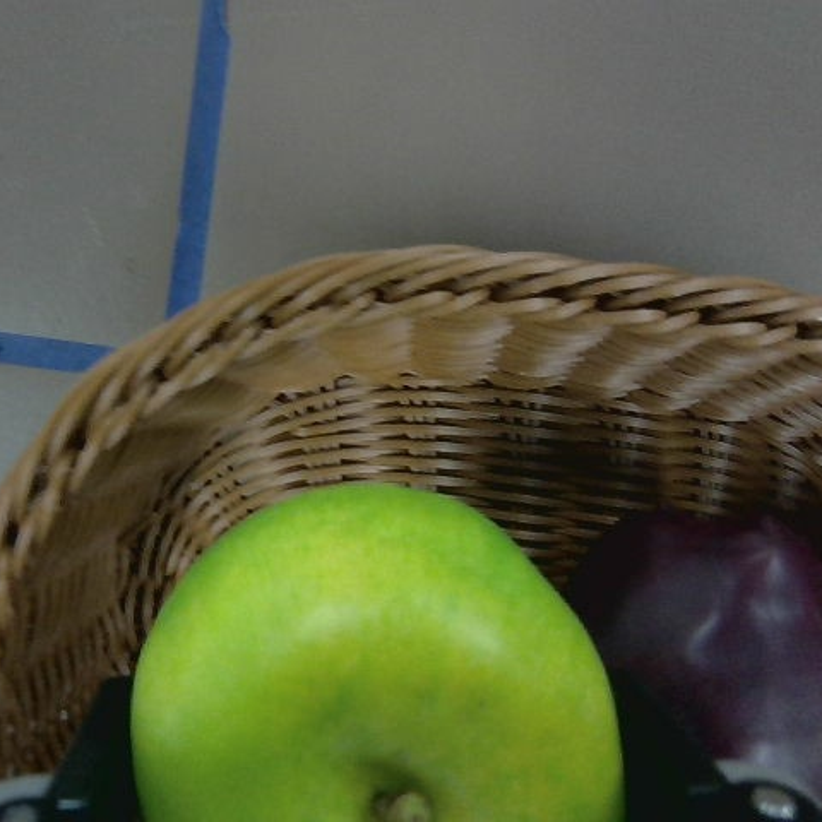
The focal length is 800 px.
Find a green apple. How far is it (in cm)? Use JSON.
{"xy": [363, 658], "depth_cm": 13.0}
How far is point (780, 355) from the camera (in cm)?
20.5
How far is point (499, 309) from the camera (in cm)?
18.9
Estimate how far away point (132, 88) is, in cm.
24.5
